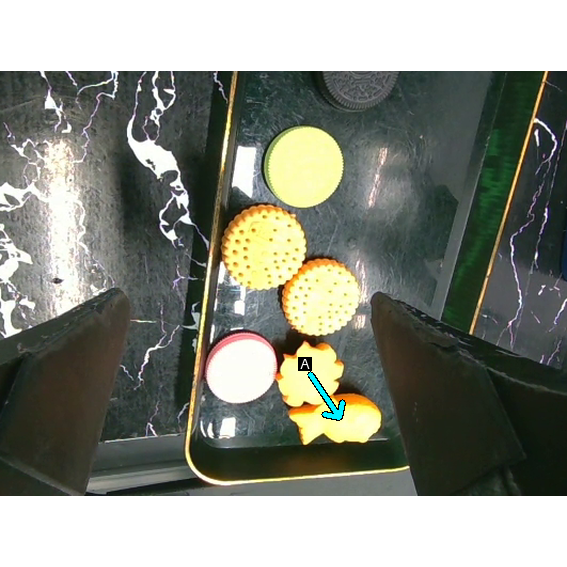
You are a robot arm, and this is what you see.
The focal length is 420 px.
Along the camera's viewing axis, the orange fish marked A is 27.0 cm out.
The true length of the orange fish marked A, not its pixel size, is 6.2 cm.
